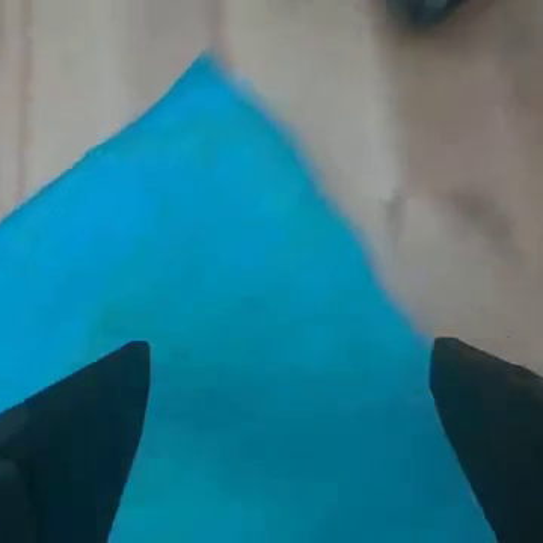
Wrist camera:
In the direction the fingers point, how far is the microfiber cloth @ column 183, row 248 ahead of the jaws? Tell me briefly.
About 53 mm.
Left of the end effector or right of it, where's the microfiber cloth? Tell me briefly.
left
From the wrist camera's point of view, how high or low is the microfiber cloth relative to the gripper's aim? Tell me briefly.
Just 9 mm up.
